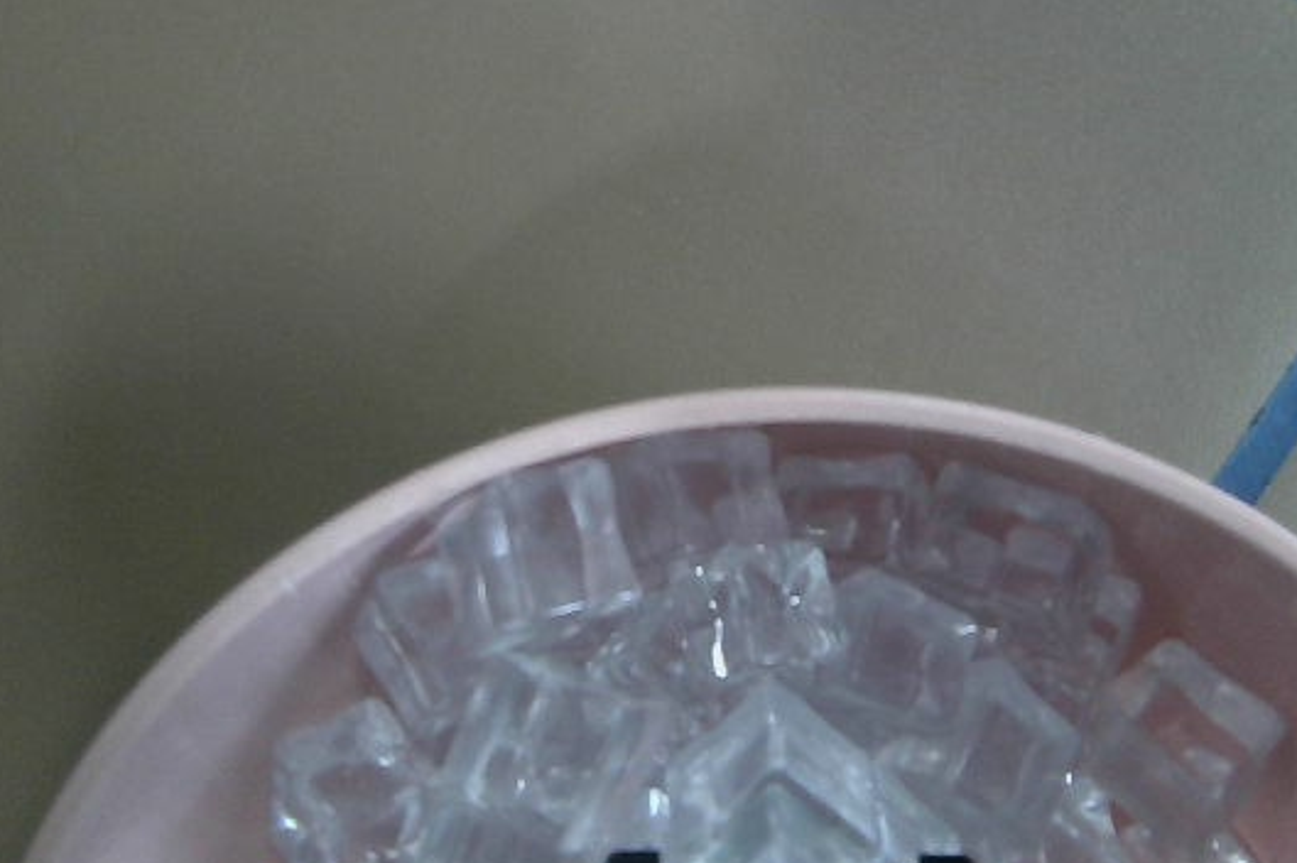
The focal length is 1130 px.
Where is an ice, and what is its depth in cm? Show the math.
Position in the image: (1182, 739)
Edge pixels: (1103, 694), (1243, 797)
Size in pixels = sqrt((1243 - 1103)**2 + (797 - 694)**2) = 174 px
Real size ~ 2.9 cm
Depth = focal length * real size / size in pixels = 1130 * 2.9 / 174 = 18.8 cm
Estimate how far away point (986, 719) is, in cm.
17.8
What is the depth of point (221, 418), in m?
0.223
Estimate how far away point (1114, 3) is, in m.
0.218
